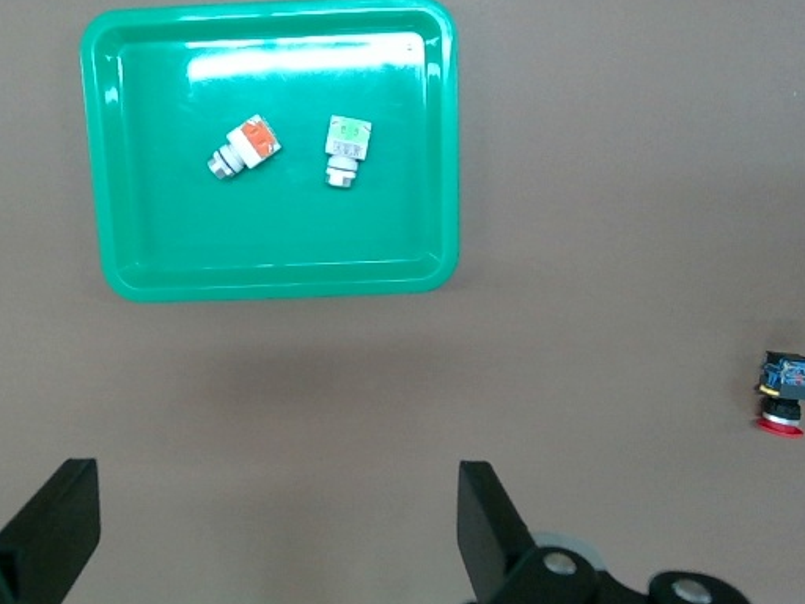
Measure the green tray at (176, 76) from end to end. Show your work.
Real size ~ 32.9 cm
Edges: (91, 158), (457, 141)
Size in pixels = sqrt((457 - 91)**2 + (158 - 141)**2) = 366 px
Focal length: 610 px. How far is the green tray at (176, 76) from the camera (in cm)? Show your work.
Depth = focal length * real size / size in pixels = 610 * 32.9 / 366 = 54.8 cm
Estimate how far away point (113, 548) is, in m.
0.642
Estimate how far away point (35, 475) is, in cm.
63.0
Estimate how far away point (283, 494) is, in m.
0.628
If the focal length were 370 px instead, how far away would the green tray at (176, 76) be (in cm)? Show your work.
Depth = focal length * real size / size in pixels = 370 * 32.9 / 366 = 33.3 cm
